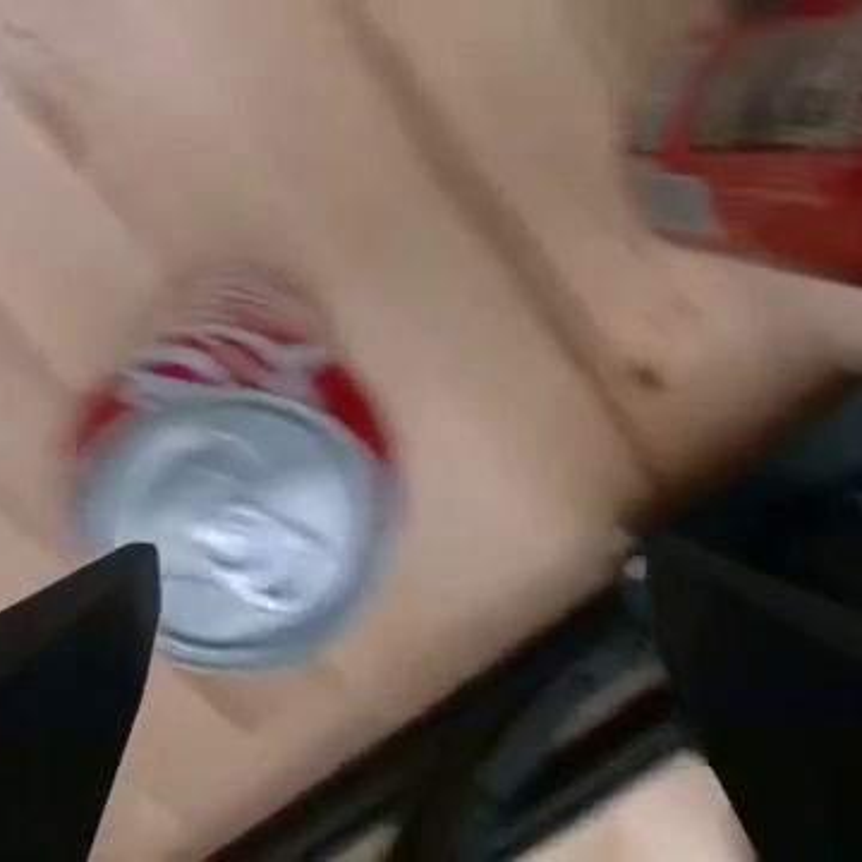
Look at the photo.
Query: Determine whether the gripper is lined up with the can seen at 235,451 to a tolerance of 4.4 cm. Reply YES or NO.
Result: YES
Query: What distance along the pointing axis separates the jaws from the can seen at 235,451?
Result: 2.1 cm
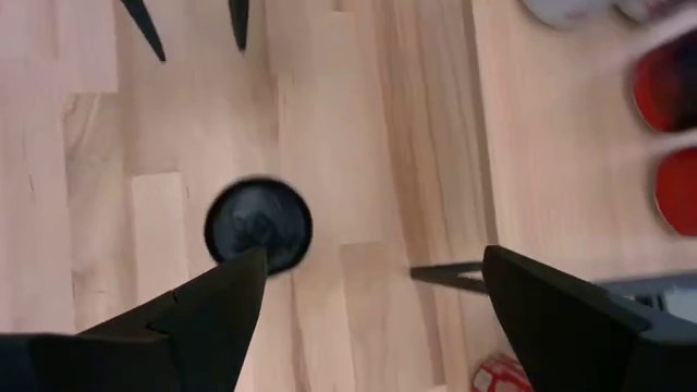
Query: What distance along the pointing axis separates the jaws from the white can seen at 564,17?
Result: 15.9 cm
